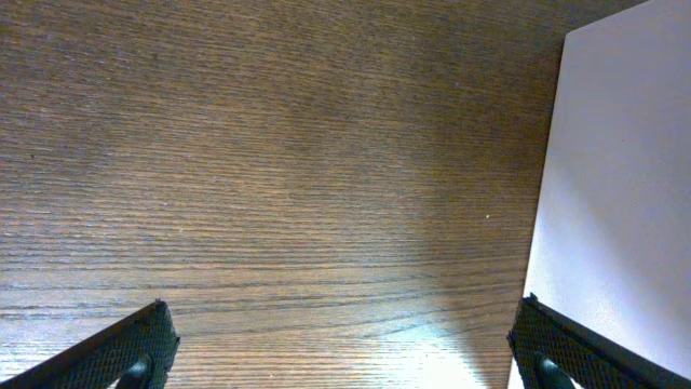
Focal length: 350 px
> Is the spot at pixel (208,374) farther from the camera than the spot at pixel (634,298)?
Yes
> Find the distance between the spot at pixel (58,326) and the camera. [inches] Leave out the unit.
5.4
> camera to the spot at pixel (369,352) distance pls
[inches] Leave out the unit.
6.4
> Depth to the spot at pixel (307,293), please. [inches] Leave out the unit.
6.0
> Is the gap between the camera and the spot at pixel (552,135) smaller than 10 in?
Yes
